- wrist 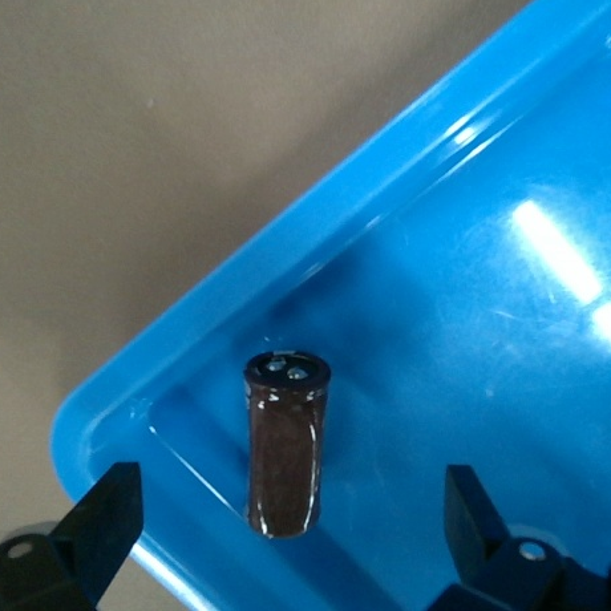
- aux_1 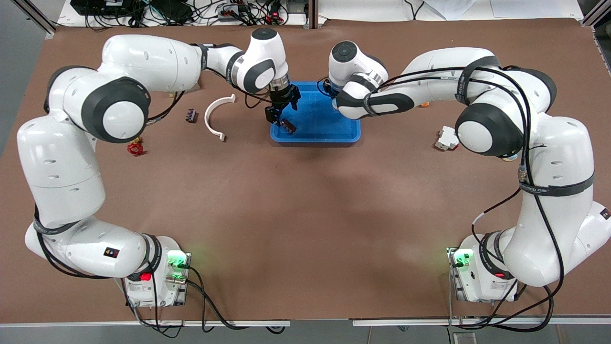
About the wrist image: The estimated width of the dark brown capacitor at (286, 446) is 0.02 m.
